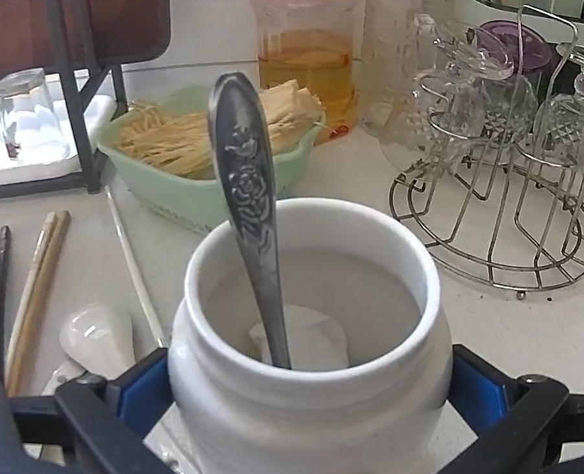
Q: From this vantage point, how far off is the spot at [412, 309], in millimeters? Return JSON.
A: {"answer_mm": 126}
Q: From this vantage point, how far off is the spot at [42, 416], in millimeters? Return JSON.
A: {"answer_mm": 79}
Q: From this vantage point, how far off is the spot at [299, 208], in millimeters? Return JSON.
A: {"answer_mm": 133}
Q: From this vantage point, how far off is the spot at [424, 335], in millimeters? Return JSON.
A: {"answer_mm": 98}
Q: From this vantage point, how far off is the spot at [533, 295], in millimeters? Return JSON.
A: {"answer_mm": 287}
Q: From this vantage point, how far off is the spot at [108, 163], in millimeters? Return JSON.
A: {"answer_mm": 416}
